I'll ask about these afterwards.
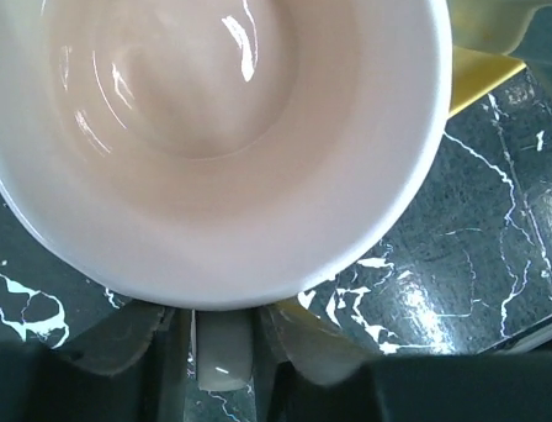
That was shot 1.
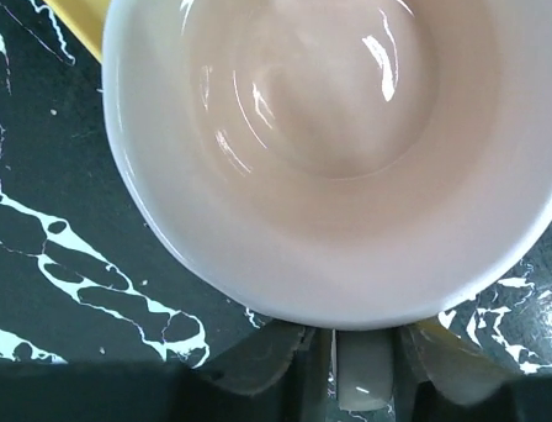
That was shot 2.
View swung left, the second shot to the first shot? No.
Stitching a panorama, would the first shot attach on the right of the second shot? Yes.
